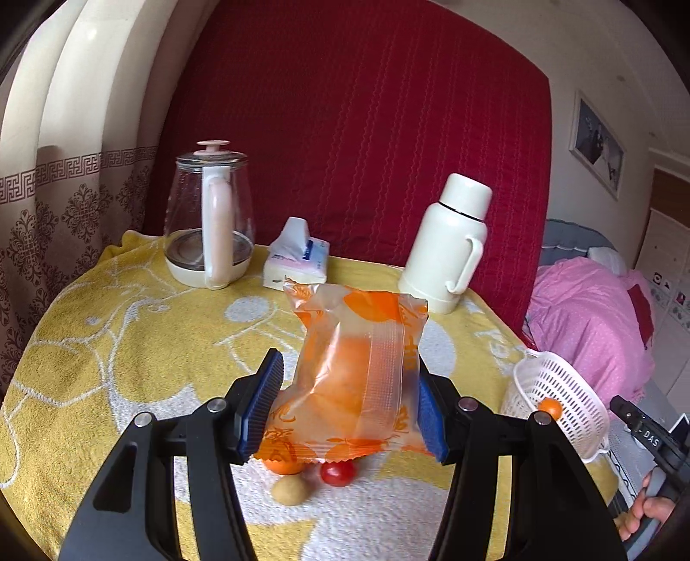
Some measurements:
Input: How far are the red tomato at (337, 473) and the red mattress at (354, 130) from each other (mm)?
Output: Looks like 955 millimeters.
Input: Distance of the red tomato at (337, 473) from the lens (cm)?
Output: 16.4 centimeters or so.
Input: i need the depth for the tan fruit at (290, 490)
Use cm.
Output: 14.5 centimeters, roughly.
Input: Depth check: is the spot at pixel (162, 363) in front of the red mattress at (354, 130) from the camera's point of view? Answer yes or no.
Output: yes
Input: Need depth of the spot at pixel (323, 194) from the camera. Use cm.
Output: About 87.1 centimeters from the camera.
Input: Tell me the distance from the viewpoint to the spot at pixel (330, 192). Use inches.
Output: It's roughly 34.3 inches from the lens.
